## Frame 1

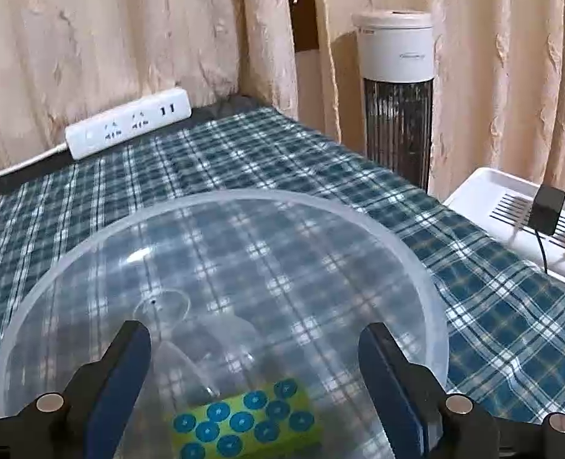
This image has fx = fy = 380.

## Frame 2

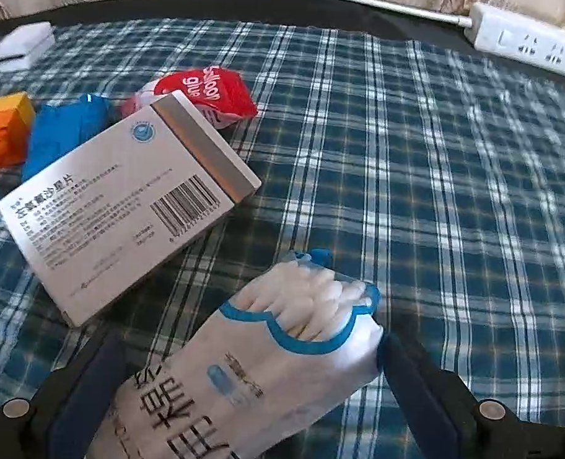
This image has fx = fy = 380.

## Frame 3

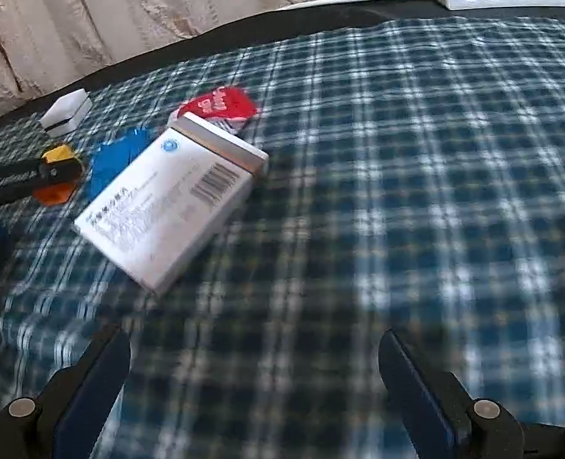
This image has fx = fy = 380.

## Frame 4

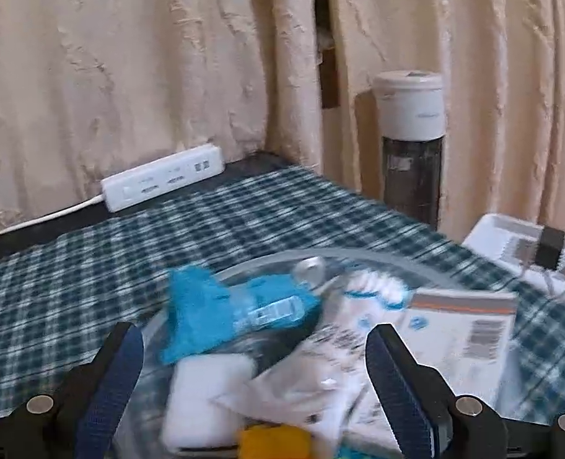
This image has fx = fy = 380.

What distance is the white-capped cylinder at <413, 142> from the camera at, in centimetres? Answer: The camera depth at the white-capped cylinder at <413, 142> is 57.4cm.
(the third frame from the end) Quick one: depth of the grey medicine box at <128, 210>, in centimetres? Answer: The grey medicine box at <128, 210> sits 14.4cm from the camera.
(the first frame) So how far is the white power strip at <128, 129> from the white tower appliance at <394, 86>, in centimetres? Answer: The actual distance between the white power strip at <128, 129> and the white tower appliance at <394, 86> is close to 38.8cm.
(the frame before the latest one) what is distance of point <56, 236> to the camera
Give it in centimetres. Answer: The z-distance from the camera to point <56, 236> is 25.2cm.
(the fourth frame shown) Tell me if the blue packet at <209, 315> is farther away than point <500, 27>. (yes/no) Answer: no
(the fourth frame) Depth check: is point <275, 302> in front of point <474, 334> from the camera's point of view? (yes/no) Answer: no
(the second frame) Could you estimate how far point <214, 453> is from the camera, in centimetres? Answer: The estimated depth of point <214, 453> from the camera is 8.5cm.
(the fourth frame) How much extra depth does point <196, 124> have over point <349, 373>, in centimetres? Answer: Along the depth axis, point <196, 124> lies beyond point <349, 373> by 37.9cm.
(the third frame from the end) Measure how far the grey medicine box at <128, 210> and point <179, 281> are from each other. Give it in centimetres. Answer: The distance separating the grey medicine box at <128, 210> and point <179, 281> is roughly 3.7cm.
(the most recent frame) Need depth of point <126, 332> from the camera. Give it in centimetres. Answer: The picture puts point <126, 332> at a depth of 10.0cm.
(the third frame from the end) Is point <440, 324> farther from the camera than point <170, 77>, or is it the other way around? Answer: Comparing point <440, 324> with point <170, 77>, the object at greater depth is point <170, 77>.
